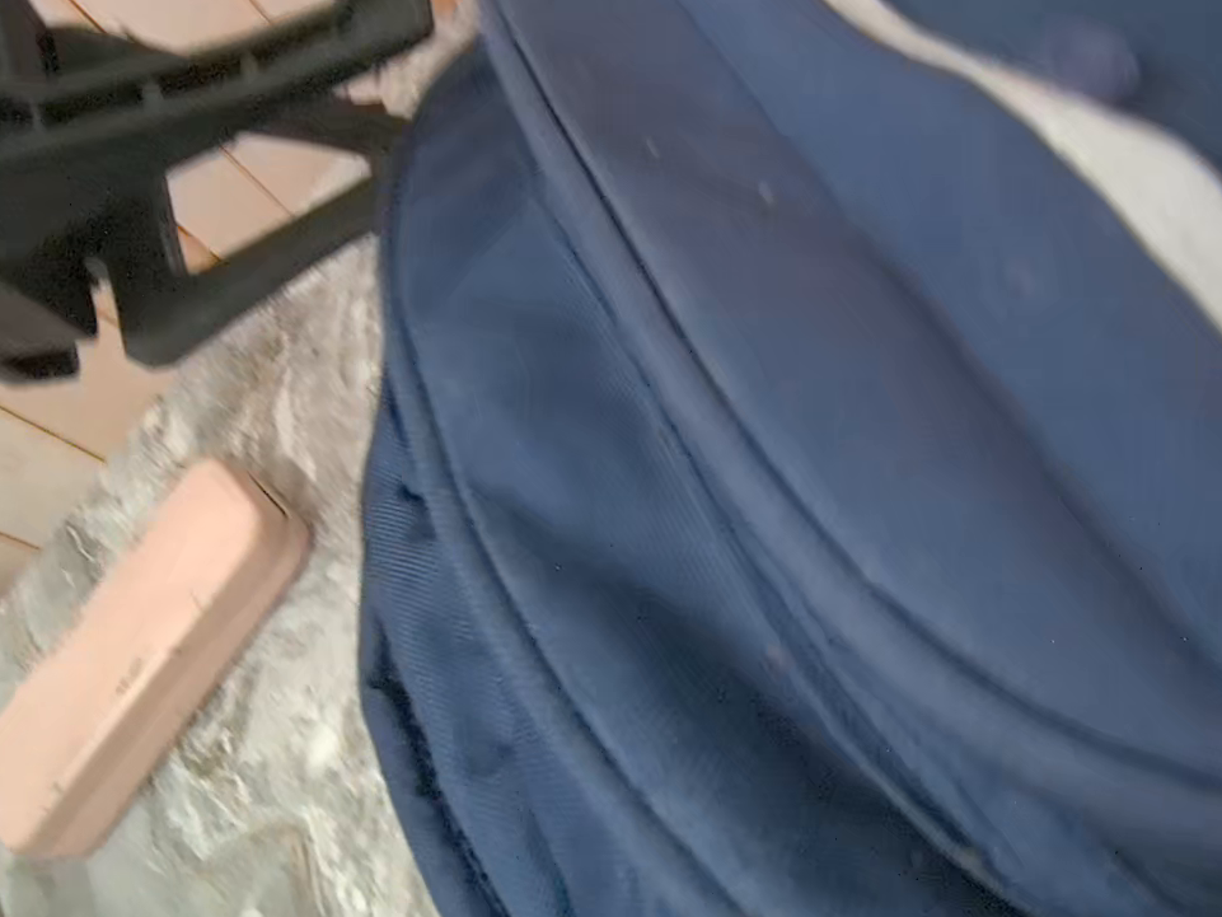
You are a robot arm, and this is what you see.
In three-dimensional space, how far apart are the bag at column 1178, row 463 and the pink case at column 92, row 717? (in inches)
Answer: About 15.8 inches, straight-line.
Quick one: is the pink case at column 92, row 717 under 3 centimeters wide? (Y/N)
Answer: N.
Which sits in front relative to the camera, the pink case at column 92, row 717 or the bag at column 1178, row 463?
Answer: The bag, I think.
